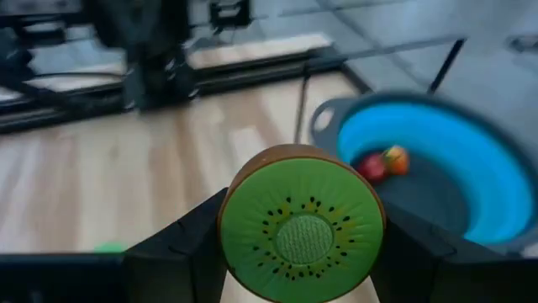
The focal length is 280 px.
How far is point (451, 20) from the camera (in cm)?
286.8
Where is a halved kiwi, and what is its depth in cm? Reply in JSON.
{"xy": [301, 215], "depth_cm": 7.6}
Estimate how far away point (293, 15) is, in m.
2.90
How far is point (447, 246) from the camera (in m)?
0.06
